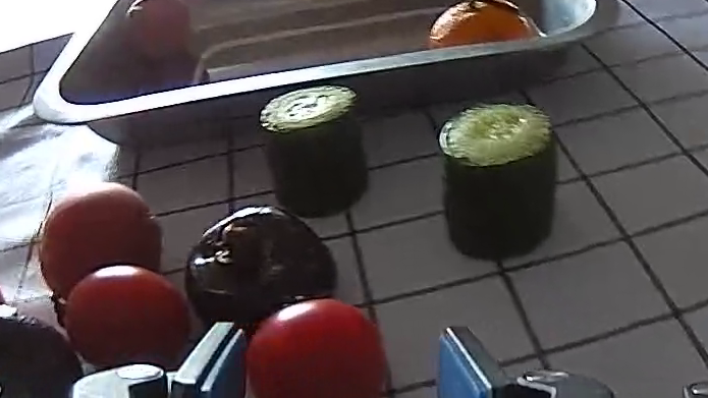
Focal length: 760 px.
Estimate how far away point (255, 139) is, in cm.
31.1
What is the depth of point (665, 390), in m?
0.17
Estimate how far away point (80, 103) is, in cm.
32.8
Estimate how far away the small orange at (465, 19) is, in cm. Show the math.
Physical span ~ 3.8 cm
Endpoints: (432, 23), (524, 14)
Apparent span = sqrt((524 - 432)**2 + (23 - 14)**2) = 92 px
Distance from the camera = focal length * physical span / apparent span = 760 * 3.8 / 92 = 31.4 cm
